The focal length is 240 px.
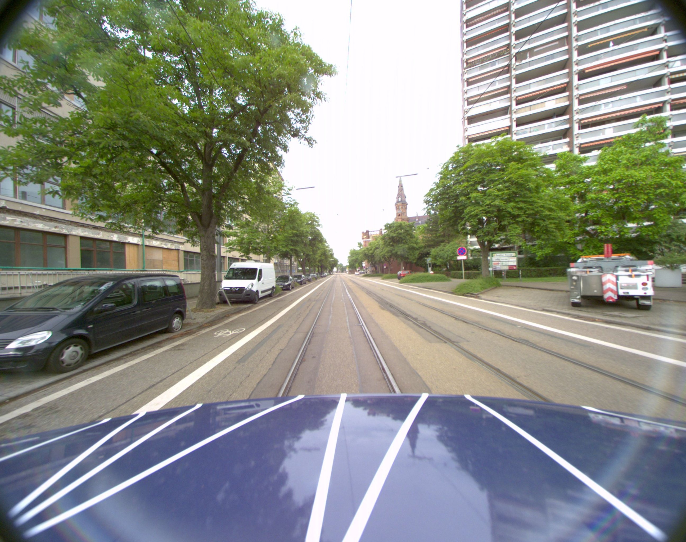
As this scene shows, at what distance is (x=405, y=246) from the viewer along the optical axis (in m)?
40.2

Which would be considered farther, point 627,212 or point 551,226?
point 627,212

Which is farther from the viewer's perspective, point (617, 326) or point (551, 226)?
point (551, 226)

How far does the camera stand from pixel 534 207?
14.4 metres

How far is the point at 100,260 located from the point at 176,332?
79.3ft

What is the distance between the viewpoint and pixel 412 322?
771cm

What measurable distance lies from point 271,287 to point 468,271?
92.5ft

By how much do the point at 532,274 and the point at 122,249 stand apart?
4044 centimetres

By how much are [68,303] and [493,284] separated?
20.9m

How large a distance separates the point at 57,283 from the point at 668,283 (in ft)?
119

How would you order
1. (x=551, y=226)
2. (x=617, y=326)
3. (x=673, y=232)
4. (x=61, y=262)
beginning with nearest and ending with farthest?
(x=617, y=326) < (x=551, y=226) < (x=61, y=262) < (x=673, y=232)

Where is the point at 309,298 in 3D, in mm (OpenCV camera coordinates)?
(-2255, 1615, 15706)

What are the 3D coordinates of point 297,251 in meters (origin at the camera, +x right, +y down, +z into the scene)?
(-5.93, -2.84, 30.15)

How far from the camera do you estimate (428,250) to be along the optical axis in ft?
135

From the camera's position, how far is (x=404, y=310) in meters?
10.00

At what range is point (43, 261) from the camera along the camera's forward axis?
17.1m

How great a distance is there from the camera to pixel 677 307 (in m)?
8.64

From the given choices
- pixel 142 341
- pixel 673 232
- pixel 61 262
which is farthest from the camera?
pixel 673 232

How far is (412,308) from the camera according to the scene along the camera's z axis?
10190mm

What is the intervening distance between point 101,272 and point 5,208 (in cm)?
648

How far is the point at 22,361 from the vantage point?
3.83 meters

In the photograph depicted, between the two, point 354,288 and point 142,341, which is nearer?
point 142,341

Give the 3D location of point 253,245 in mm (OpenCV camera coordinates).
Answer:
(-7589, -2370, 20062)
